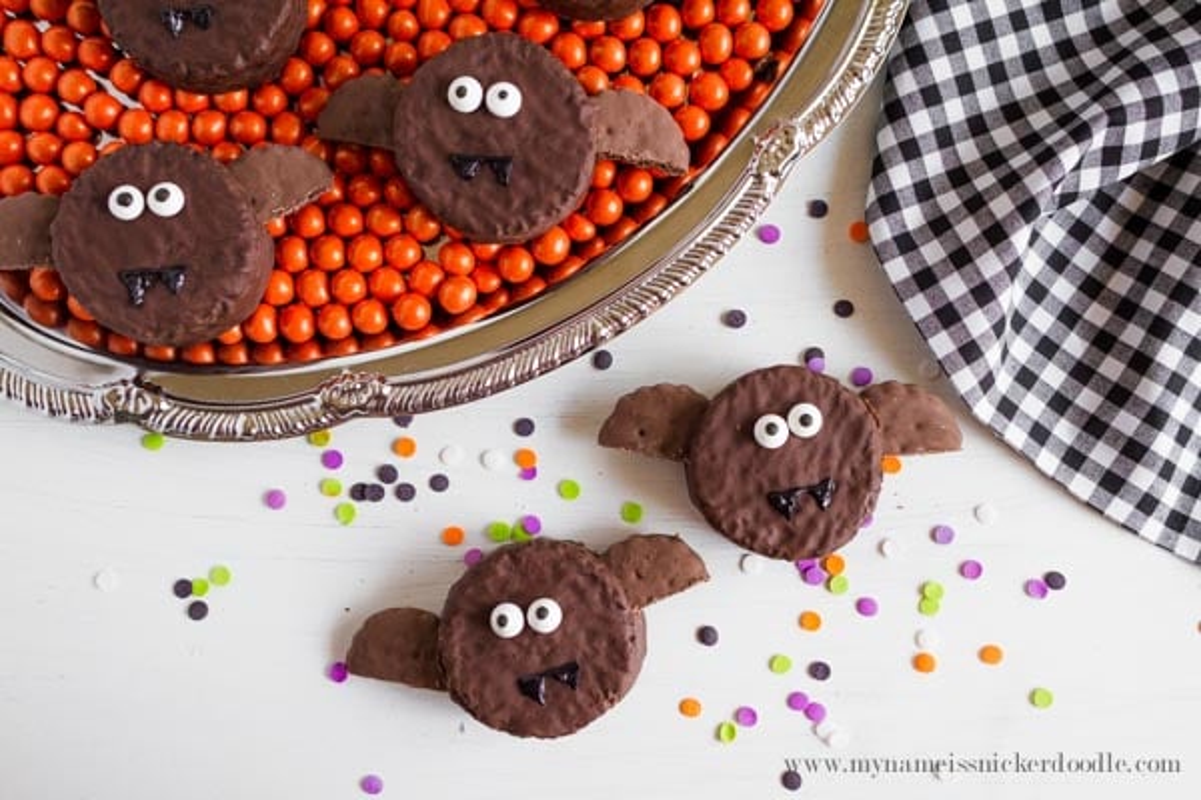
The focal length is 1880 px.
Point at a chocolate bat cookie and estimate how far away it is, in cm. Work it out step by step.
Location: (501, 135)
Endpoints: (317, 123), (685, 151)
Span in the image = sqrt((685 - 317)**2 + (151 - 123)**2) = 369 px
True span ~ 10.9 cm
Distance = focal length * true span / span in the image = 1880 * 10.9 / 369 = 55.5 cm
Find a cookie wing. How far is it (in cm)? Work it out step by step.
Location: (655, 421)
Endpoints: (597, 437), (707, 407)
Span in the image = sqrt((707 - 597)**2 + (437 - 407)**2) = 114 px
True span ~ 3.6 cm
Distance = focal length * true span / span in the image = 1880 * 3.6 / 114 = 59.4 cm
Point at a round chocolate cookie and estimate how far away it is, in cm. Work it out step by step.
Location: (161, 245)
Endpoints: (61, 203), (265, 287)
Span in the image = sqrt((265 - 61)**2 + (287 - 203)**2) = 221 px
True span ~ 6.5 cm
Distance = focal length * true span / span in the image = 1880 * 6.5 / 221 = 55.3 cm
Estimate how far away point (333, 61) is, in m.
0.578
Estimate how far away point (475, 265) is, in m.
0.580
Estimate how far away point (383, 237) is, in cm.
57.9
